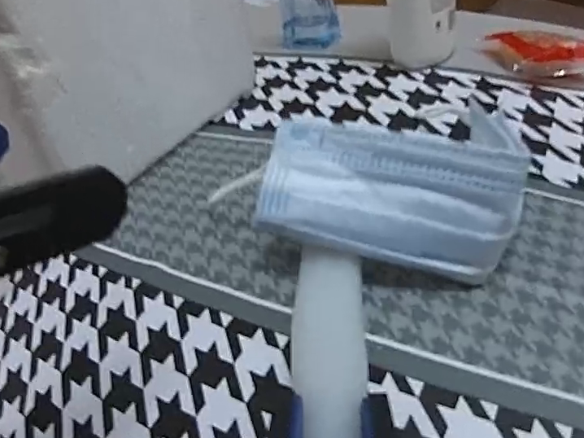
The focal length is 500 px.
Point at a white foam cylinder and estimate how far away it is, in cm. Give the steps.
Location: (327, 339)
Edges: (293, 381), (367, 379)
Size in the image = sqrt((367 - 293)^2 + (381 - 379)^2) = 74 px
Physical size: about 2.1 cm
Depth = focal length * physical size / size in the image = 500 * 2.1 / 74 = 14.2 cm
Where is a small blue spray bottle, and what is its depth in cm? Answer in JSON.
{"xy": [309, 15], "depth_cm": 36.6}
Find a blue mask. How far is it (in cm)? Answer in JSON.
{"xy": [412, 199], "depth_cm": 16.8}
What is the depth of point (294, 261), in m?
0.199
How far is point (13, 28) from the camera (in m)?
0.164
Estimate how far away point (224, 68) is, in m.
0.296
